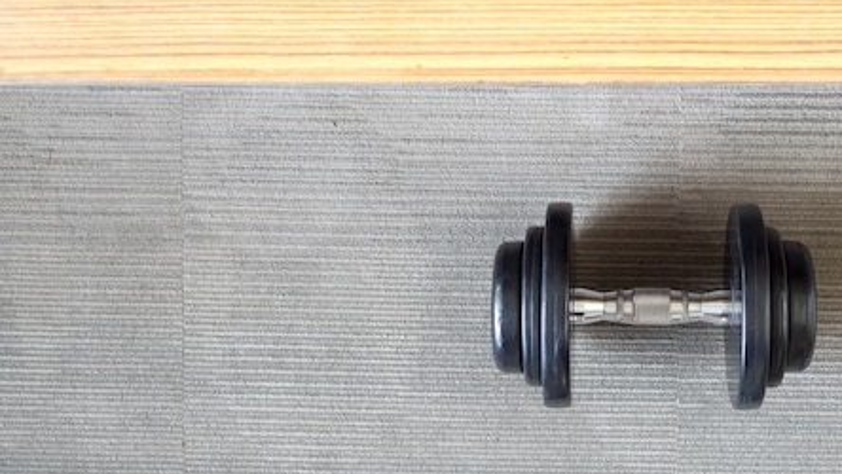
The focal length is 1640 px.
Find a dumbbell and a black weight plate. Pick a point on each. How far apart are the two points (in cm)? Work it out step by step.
Dumbbell: at (742, 306), depth: about 134.5 cm
Black weight plate: at (556, 306), depth: about 132.9 cm
Gap across the image: about 15.2 cm
Depth gap = 134.5 - 132.9 = 1.6 cm
Straight-line distance = sqrt(gap across the image^2 + depth gap^2) = sqrt(15.2^2 + 1.6^2) = 15.3 cm
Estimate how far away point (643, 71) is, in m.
1.08
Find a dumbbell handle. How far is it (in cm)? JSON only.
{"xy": [651, 308], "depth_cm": 137.6}
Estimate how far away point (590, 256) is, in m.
1.53
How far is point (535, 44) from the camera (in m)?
1.08
